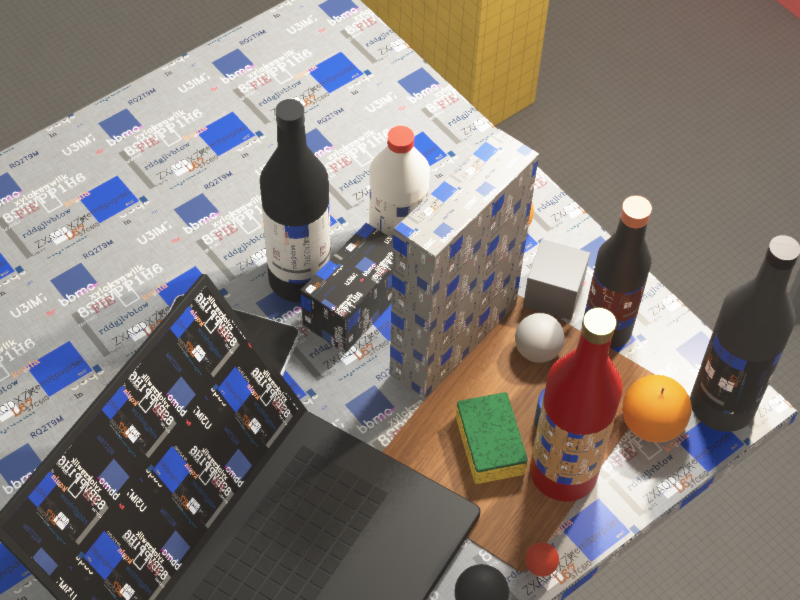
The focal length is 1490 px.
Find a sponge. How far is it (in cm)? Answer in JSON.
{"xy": [491, 438], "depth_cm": 163.0}
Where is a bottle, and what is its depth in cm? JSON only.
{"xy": [294, 206], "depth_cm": 161.5}
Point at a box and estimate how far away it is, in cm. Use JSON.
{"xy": [459, 262], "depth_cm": 152.9}
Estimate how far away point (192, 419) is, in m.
1.555
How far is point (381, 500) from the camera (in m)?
1.608
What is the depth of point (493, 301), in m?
1.693
